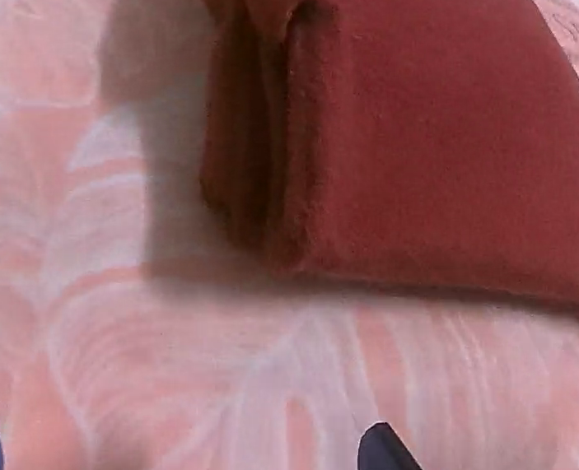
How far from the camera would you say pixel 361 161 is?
0.169 meters

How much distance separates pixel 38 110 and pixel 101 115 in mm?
29

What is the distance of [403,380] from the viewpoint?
0.195 m

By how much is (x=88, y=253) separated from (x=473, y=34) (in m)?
0.217

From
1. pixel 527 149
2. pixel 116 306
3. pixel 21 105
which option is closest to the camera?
pixel 116 306

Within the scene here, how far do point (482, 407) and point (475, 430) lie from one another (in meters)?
0.011

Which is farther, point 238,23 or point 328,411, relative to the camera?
point 238,23

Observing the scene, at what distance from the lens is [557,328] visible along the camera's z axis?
0.779 feet

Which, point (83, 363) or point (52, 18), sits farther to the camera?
point (52, 18)

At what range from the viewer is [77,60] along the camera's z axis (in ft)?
0.717

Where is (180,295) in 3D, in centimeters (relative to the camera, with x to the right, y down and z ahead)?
(-4.0, 2.2, 18.1)

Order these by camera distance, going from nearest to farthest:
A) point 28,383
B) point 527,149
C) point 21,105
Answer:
point 28,383 < point 21,105 < point 527,149

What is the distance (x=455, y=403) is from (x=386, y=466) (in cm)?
11.1

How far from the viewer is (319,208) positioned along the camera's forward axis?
15.8 centimetres

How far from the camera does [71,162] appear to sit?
0.626 ft

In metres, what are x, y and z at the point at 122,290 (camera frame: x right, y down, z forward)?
(-0.060, 0.020, 0.174)

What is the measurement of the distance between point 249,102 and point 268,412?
0.391 ft

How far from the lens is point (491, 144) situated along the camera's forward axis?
207 mm

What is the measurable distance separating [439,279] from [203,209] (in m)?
0.097

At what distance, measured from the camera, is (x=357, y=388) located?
188mm

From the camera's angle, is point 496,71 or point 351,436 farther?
point 496,71

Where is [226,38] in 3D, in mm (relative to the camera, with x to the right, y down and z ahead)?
(-24, -85, 204)

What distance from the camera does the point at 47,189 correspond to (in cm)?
18.2
